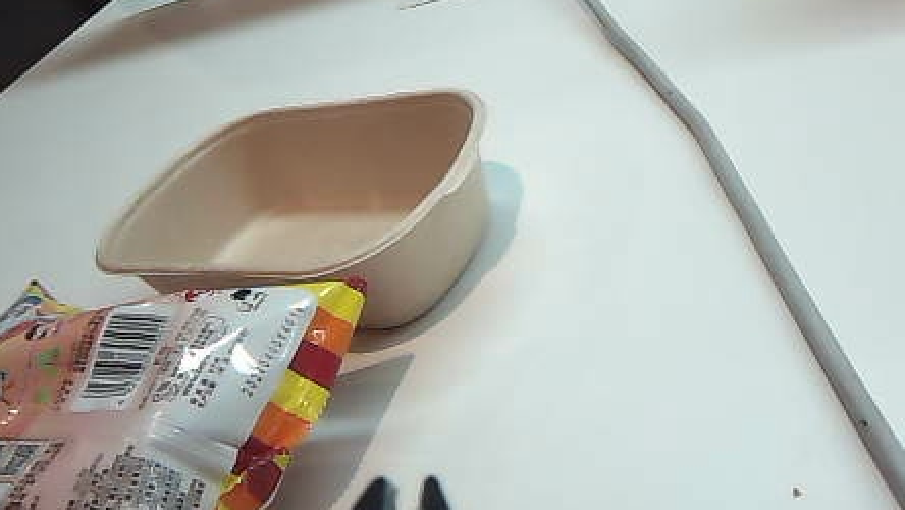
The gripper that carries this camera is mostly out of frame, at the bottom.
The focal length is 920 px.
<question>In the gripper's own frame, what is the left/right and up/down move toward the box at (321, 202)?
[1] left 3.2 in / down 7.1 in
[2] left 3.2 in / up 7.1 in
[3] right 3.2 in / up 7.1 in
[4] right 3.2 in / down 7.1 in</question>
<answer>[1] left 3.2 in / down 7.1 in</answer>
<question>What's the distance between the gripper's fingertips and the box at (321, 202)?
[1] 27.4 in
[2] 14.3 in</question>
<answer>[2] 14.3 in</answer>
